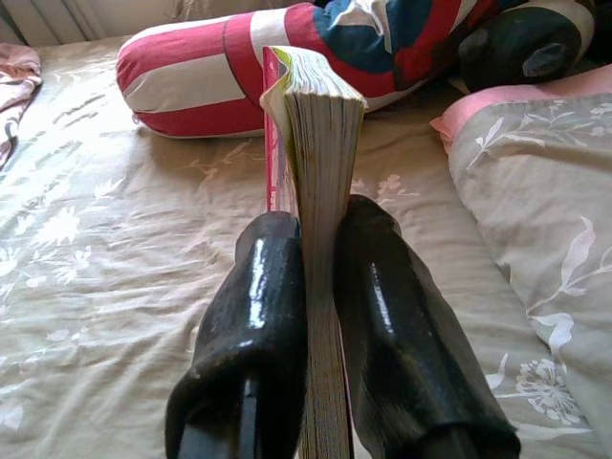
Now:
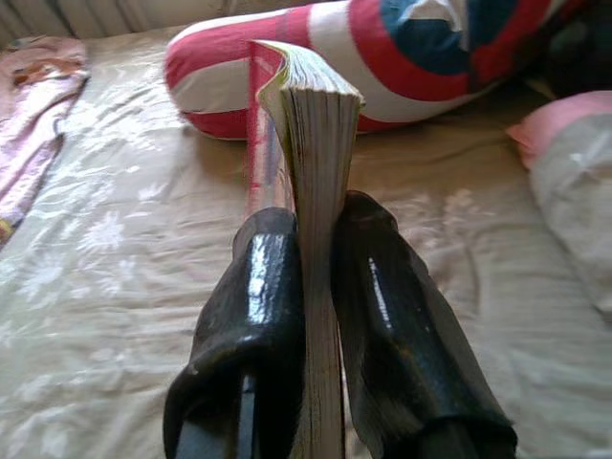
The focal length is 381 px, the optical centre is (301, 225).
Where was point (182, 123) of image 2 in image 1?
[136, 125]
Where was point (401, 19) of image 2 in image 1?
[332, 25]
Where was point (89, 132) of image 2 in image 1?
[43, 135]
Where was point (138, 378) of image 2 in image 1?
[93, 352]
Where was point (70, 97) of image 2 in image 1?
[22, 102]
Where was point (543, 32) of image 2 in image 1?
[455, 37]
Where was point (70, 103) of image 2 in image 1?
[22, 108]
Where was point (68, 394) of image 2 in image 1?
[24, 372]
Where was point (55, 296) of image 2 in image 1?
[11, 287]
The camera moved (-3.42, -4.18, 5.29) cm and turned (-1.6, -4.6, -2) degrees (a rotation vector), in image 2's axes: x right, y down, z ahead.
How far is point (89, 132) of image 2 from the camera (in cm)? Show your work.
Same point in image 1: (43, 135)
Lens distortion: small
Without the rotation = (43, 135) rotated by (1.6, 4.6, 2) degrees = (87, 120)
Parallax in y = 120 - 132 = -12 px
Pixels from centre = 120 - 225 = -105 px
Depth = (focal length * move down - pixels from centre * move ahead) / parallax = (381 * (-4.18) - (-105) * 5.29) / (-12) = (-1592.58 - (-555.45)) / (-12) = -1037.13 / (-12) = 86.4 cm
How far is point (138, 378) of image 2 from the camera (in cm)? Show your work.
Same point in image 1: (93, 352)
Lens distortion: small
Without the rotation = (93, 352) rotated by (1.6, 4.6, 2) degrees = (129, 329)
Parallax in y = 329 - 378 = -49 px
Pixels from centre = 329 - 225 = 104 px
Depth = (focal length * move down - pixels from centre * move ahead) / parallax = (381 * (-4.18) - 104 * 5.29) / (-49) = (-1592.58 - 550.16) / (-49) = -2142.74 / (-49) = 43.7 cm
